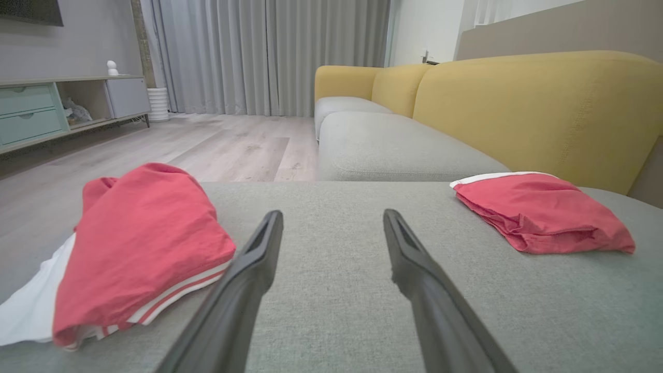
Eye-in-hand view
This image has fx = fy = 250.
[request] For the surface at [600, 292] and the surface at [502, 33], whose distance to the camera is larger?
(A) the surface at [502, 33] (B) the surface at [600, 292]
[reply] (A)
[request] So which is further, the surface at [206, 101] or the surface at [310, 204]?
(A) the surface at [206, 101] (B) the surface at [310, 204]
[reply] (A)
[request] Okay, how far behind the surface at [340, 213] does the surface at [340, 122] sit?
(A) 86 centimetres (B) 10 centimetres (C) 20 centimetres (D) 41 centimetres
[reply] (A)
